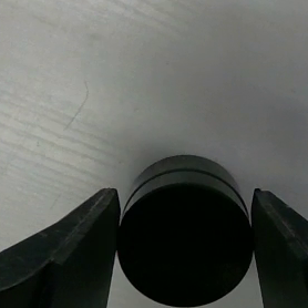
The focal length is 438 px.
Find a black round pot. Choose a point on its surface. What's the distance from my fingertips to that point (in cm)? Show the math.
Where the fingertips would meet: at (183, 199), depth ≈ 14.9 cm
Black round pot: at (185, 245), depth ≈ 14.0 cm
Ahead = object depth − fingertip depth = 14.0 − 14.9 = -0.9 cm
Right of the fingertips ≈ 0.1 cm
Down from the fingertips ≈ 1.4 cm
Distance = √(ahead² + right² + down²) = √((-0.9)² + 0.1² + 1.4²) = 1.7 cm
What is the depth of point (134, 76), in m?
0.159
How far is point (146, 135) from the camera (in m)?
0.164
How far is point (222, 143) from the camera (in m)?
0.165
